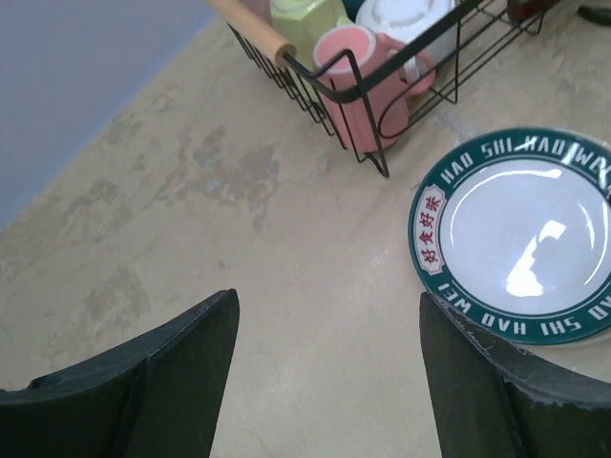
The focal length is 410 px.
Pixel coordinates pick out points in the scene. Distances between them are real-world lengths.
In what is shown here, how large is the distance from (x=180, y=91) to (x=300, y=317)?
392mm

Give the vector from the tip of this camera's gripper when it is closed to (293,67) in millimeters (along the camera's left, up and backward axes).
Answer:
(16, 138, -143)

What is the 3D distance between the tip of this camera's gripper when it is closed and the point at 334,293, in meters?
0.27

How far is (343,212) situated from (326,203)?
0.077 ft

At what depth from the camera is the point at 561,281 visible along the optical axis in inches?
13.05

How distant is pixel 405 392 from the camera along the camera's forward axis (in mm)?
353

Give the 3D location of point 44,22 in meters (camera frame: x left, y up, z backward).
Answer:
(0.323, 0.257, -0.545)

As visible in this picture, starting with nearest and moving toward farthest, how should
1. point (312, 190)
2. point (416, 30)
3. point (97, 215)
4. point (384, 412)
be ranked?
point (384, 412), point (416, 30), point (312, 190), point (97, 215)

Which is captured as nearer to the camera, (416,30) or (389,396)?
(389,396)

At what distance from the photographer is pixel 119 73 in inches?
24.89

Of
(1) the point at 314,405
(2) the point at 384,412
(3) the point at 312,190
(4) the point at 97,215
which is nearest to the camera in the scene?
(2) the point at 384,412

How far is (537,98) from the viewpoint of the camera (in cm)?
41.0

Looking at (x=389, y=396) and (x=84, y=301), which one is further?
(x=84, y=301)

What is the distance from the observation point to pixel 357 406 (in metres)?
0.36

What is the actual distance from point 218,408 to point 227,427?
308 mm

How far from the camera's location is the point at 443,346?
0.349ft

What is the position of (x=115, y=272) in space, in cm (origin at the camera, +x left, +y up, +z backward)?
(23.0, -5.3, -52.7)

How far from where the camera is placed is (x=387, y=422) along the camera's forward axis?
1.147 ft

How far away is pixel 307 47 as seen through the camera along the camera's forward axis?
404mm

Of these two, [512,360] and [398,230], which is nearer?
[512,360]

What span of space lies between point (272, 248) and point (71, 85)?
391 millimetres

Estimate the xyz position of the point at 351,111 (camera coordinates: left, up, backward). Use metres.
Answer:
(-0.042, 0.105, -0.364)

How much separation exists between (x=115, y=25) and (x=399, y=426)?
616 mm

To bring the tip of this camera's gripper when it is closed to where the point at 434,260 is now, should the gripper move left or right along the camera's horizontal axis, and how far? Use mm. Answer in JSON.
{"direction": "right", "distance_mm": 109}

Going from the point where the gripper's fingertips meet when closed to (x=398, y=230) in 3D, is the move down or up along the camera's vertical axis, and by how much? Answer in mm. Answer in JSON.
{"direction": "up", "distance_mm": 24}

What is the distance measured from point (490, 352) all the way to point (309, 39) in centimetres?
37.7

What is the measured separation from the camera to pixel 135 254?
52.6cm
